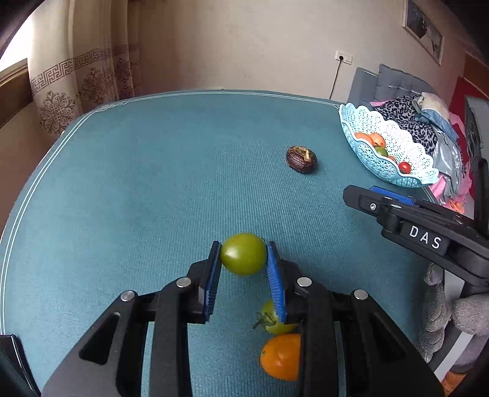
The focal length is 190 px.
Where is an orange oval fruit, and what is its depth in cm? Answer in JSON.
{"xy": [281, 353], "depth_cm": 8.1}
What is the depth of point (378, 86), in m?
1.087
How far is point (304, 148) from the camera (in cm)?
21.7
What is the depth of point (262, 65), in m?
1.110
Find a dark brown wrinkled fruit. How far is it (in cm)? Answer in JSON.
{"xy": [301, 159], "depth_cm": 21.3}
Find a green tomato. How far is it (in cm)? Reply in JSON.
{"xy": [243, 253], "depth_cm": 10.7}
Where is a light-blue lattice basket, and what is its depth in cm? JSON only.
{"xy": [355, 120], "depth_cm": 30.0}
